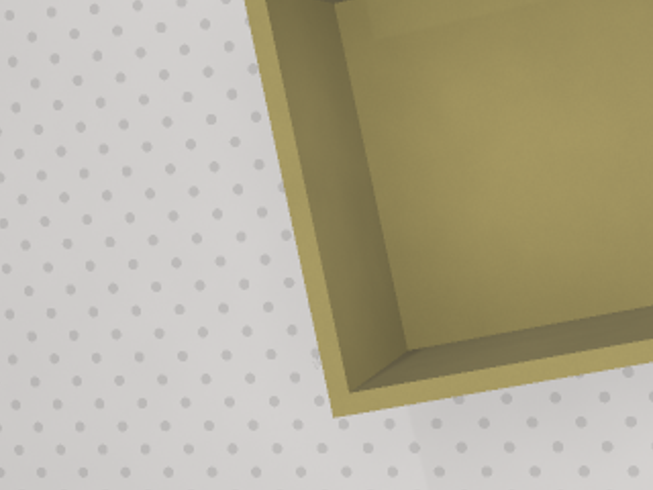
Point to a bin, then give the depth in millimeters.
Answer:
[554, 137], 340 millimeters

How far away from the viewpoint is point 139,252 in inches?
15.22

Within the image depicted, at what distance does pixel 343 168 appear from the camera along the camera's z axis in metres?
0.338

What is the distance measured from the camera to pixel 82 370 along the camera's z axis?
1.302 feet

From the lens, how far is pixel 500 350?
1.054 feet

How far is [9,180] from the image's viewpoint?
1.306 feet

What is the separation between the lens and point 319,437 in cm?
37.5

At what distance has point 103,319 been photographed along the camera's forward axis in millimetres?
393

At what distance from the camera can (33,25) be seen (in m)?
0.390

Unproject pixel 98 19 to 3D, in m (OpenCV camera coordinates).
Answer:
(-0.066, -0.066, 0.383)
